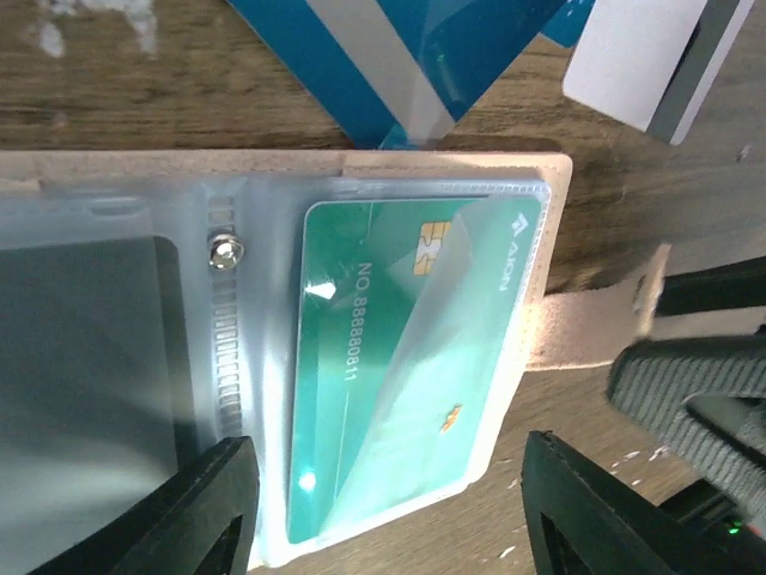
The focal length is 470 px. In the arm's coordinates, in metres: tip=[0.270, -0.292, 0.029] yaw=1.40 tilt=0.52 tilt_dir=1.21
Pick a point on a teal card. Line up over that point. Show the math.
Teal card: pixel (413, 284)
Going straight down, the gripper lands at: (361, 421)
Offset right in the image ≈ 0.014 m
Offset up in the image ≈ 0.032 m
Image right, in the arm's axes = (cos(yaw), sin(yaw)) = (cos(1.40), sin(1.40)) = (0.170, 0.985)
Image up, in the arm's axes = (-sin(yaw), cos(yaw)) = (-0.985, 0.170)
Move = offset right × image right + offset up × image up = 0.014 × (0.170, 0.985) + 0.032 × (-0.985, 0.170) = (-0.029, 0.019) m
Target = tip + move = (0.270, -0.292) + (-0.029, 0.019) = (0.241, -0.273) m
Length of the move = √((-0.029)² + 0.019²) = 0.035 m
Lined up before the move (within 0.02 m)? 0.035 ≥ 0.02, so no
